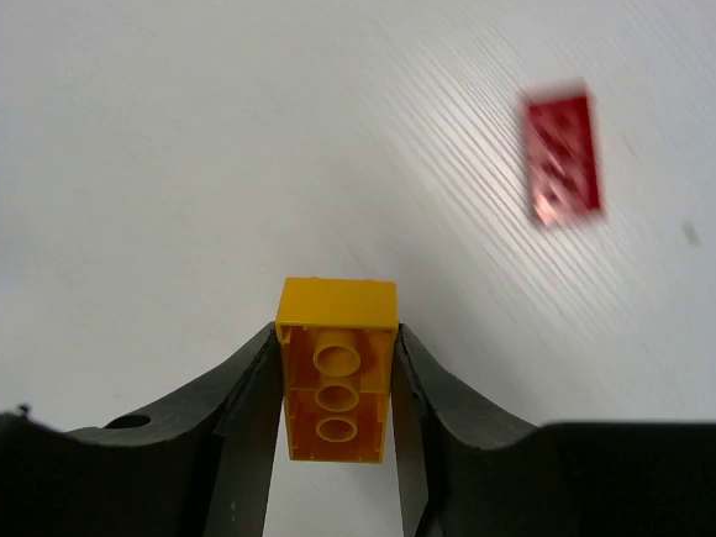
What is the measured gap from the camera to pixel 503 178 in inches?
10.47

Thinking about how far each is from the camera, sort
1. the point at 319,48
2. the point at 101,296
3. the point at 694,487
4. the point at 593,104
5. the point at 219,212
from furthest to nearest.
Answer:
the point at 101,296, the point at 219,212, the point at 319,48, the point at 593,104, the point at 694,487

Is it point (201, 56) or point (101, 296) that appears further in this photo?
point (101, 296)

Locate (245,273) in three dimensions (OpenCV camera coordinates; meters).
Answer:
(-0.072, 0.003, 0.308)

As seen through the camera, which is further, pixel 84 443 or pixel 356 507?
pixel 356 507

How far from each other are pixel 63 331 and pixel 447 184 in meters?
0.288

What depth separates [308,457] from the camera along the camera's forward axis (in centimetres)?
15.6

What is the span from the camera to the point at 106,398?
34.0cm

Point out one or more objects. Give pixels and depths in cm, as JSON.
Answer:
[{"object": "red brick", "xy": [563, 158], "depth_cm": 24.1}, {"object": "yellow-orange brick", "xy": [337, 396], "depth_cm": 14.1}]

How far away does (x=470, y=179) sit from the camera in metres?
0.270

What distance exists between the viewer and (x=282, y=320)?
0.125 meters

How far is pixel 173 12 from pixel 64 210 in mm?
153

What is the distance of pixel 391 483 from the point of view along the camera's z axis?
29.2 centimetres

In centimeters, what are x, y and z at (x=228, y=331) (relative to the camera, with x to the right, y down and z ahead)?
(-8.4, 4.1, 31.3)

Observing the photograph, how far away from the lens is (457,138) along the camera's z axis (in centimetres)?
27.1

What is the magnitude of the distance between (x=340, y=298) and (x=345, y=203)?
0.535 feet

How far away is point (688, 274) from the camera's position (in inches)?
9.72

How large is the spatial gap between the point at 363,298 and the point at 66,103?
309 millimetres
